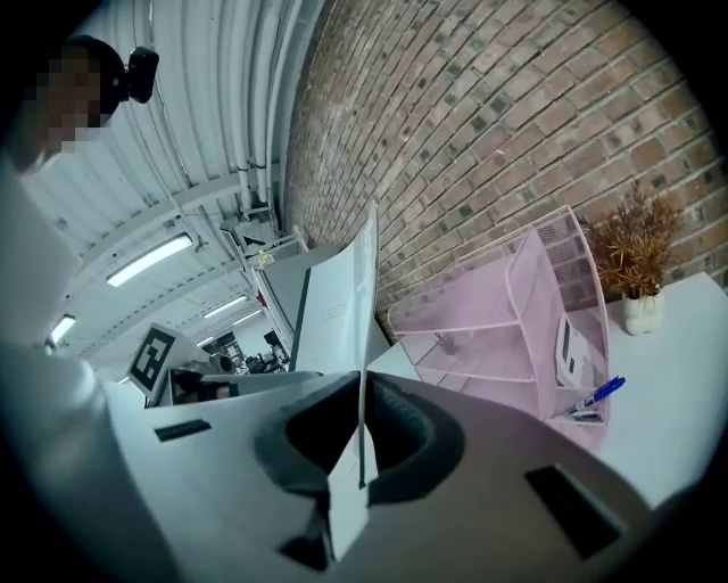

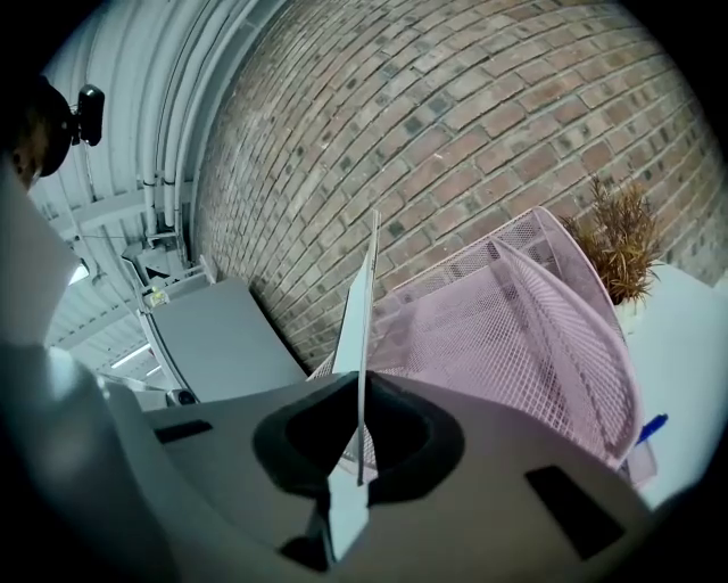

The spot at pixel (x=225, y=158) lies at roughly 648 mm from the camera.
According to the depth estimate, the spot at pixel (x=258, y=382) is 660 mm from the camera.
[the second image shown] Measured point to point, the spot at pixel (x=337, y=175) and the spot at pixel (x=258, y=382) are 881 mm apart.
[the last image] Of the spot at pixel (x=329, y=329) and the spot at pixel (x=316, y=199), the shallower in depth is the spot at pixel (x=316, y=199).
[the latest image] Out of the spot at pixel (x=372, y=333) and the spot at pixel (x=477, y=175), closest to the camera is the spot at pixel (x=477, y=175).
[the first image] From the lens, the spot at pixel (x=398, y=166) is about 566 mm away.
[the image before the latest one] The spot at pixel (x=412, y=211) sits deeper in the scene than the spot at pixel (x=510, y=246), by 222 mm.
